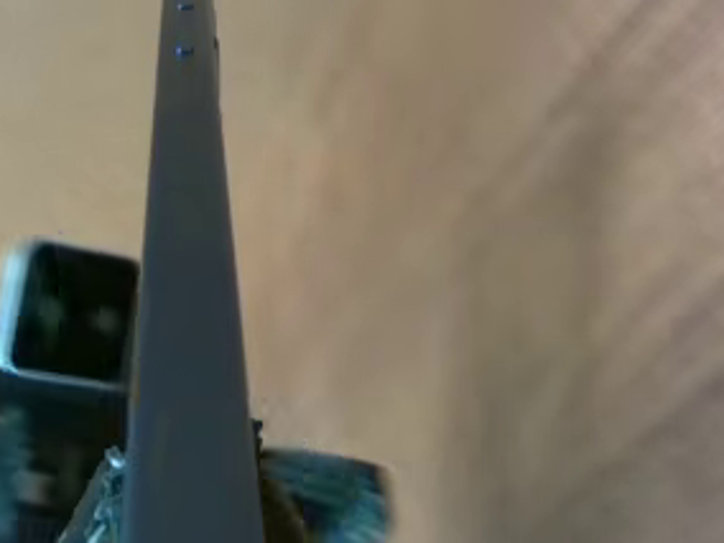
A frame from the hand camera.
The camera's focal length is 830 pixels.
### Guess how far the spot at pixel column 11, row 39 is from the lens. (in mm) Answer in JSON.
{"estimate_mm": 474}

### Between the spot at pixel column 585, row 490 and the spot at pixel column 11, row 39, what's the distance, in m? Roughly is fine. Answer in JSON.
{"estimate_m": 0.40}

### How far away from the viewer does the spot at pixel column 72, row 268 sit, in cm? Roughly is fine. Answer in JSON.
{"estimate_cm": 25}

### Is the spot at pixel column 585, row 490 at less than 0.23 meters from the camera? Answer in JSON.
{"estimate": false}

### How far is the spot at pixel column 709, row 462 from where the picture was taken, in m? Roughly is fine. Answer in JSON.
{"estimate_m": 0.33}

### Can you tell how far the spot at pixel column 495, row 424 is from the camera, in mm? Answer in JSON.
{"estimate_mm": 448}

